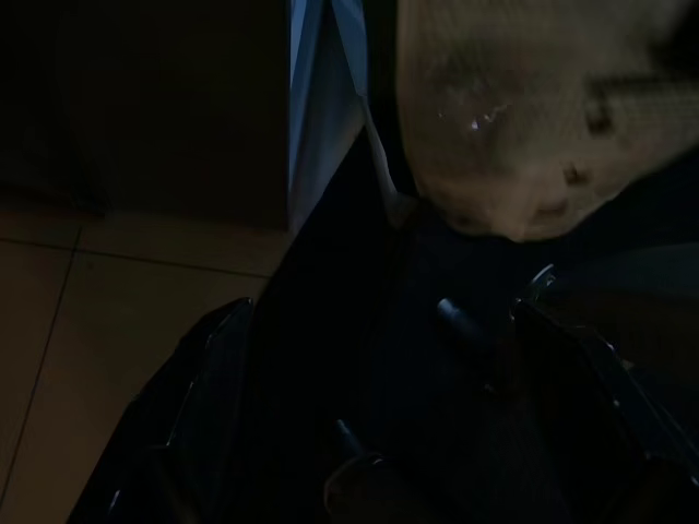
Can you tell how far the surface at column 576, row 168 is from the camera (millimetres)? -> Approximately 195 millimetres
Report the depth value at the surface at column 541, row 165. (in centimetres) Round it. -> Approximately 20 centimetres
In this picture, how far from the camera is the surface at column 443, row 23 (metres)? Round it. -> Approximately 0.15 metres
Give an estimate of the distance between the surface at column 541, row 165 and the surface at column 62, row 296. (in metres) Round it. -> Approximately 0.72 metres
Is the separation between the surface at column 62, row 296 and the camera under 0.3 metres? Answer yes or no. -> No
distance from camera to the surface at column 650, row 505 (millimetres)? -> Approximately 65 millimetres
